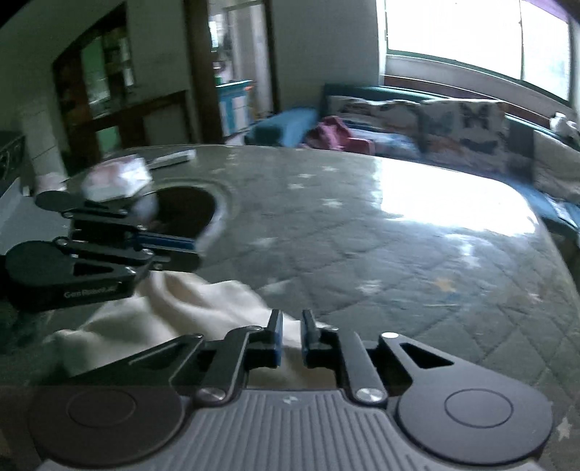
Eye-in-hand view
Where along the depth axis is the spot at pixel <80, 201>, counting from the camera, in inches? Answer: 7 inches
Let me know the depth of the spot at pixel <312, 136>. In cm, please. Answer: 139 centimeters
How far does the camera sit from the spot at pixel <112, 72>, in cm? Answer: 198 centimeters
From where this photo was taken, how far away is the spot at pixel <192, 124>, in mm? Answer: 2087 millimeters
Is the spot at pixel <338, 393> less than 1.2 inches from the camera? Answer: no
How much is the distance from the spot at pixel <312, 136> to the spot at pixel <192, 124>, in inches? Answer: 51 inches
